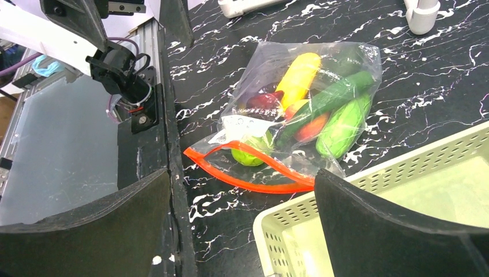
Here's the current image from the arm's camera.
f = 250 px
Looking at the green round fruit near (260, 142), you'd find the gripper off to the left in this shot.
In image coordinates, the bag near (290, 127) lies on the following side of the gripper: right.
